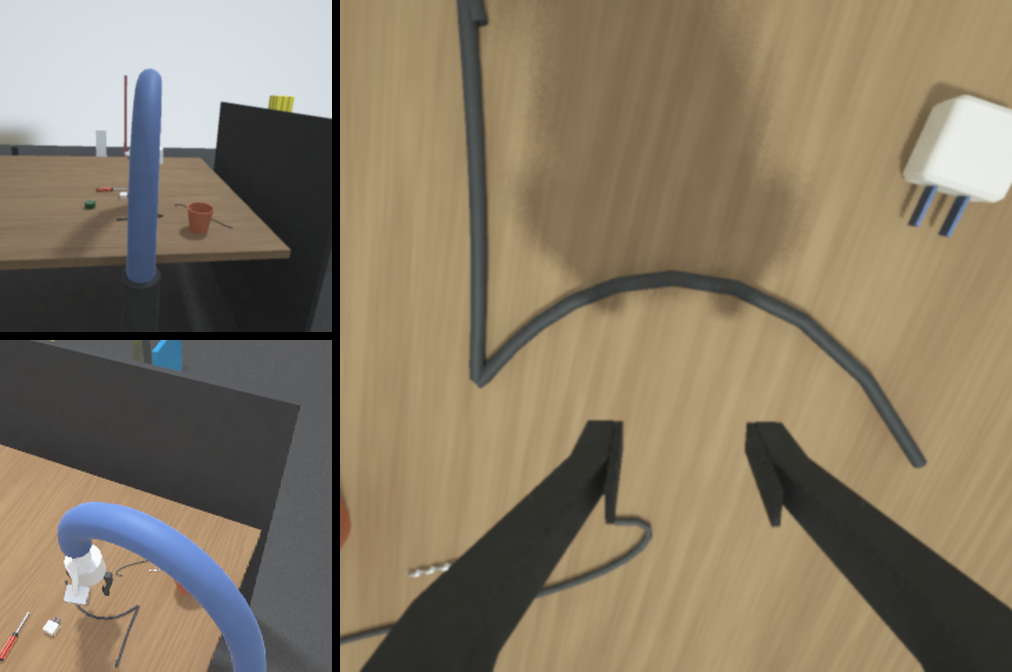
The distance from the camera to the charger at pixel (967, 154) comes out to 16.2 centimetres.
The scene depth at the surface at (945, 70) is 17.1 centimetres.
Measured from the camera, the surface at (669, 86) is 17.1 centimetres away.
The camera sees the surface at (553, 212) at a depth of 18.5 centimetres.
